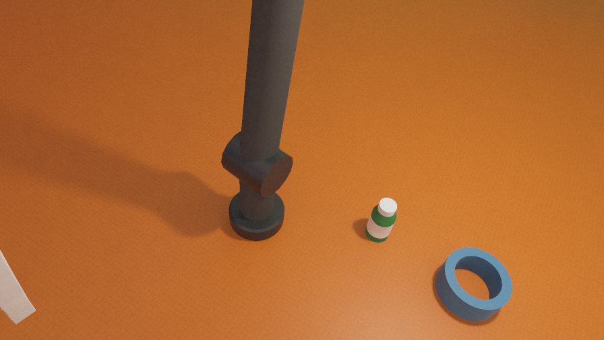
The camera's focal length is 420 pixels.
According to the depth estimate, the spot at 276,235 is 75.1 cm from the camera.
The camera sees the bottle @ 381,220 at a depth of 71.2 cm.
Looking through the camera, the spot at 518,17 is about 133.4 cm away.
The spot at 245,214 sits 71.9 cm from the camera.
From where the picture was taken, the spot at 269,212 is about 72.7 cm away.
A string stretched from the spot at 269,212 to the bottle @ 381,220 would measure 19.1 cm.
